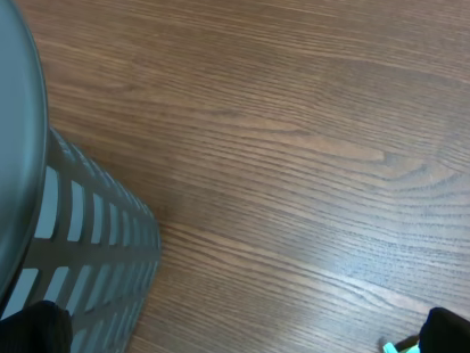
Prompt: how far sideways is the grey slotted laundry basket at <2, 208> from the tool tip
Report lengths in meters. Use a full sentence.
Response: In the left-right direction, the grey slotted laundry basket at <2, 208> is displaced from the claw by 0.053 meters to the left.

